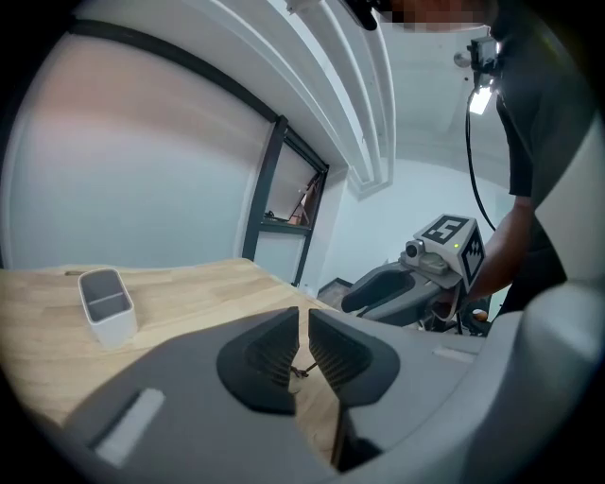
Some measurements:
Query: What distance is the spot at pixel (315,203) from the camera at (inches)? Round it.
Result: 74 in, roughly.
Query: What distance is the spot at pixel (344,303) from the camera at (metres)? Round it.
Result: Maybe 0.17 m.
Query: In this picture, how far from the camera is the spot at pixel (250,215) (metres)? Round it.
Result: About 1.07 m.
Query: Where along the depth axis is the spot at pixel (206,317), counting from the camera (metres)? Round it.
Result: Looks like 0.28 m.
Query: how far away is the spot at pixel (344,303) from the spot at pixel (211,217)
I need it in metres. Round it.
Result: Somewhere around 0.99 m.
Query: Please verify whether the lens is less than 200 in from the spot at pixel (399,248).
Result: Yes
